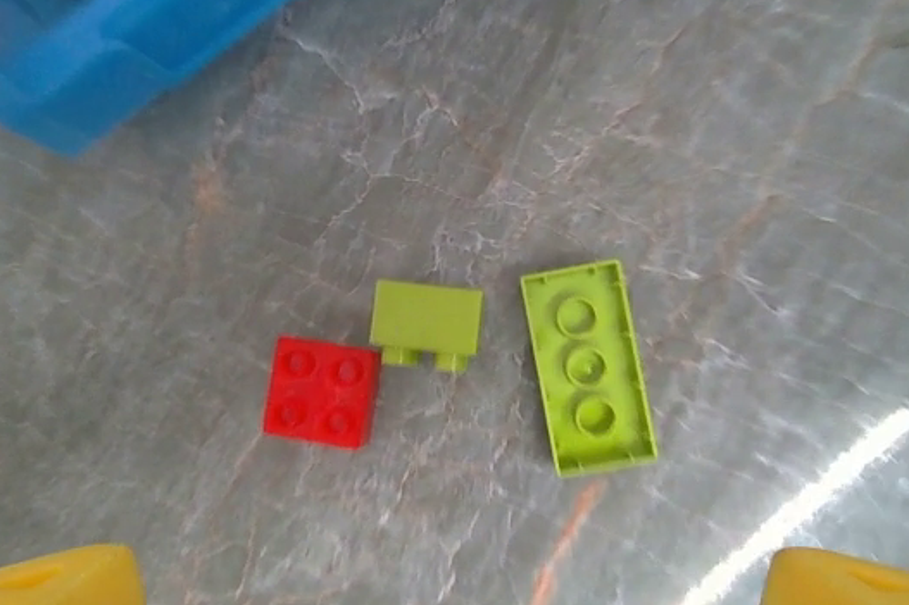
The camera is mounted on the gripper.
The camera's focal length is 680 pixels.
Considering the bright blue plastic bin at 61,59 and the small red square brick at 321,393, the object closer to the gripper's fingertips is the small red square brick.
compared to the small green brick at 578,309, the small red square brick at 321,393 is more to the left in this shot.
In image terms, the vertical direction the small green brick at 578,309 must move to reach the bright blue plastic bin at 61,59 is up.
